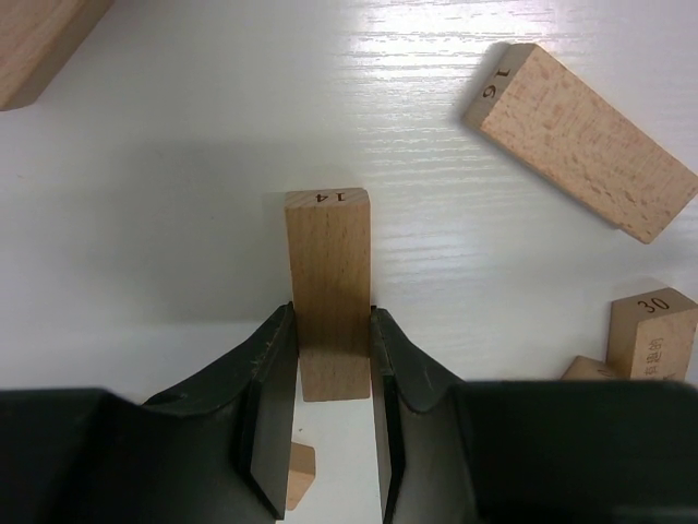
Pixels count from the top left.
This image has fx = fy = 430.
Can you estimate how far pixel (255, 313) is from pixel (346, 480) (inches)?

4.0 inches

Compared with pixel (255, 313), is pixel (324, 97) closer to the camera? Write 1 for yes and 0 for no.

1

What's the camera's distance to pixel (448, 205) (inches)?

5.5 inches

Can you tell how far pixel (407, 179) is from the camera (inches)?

5.3 inches

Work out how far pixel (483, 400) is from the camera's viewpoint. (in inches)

1.3 inches

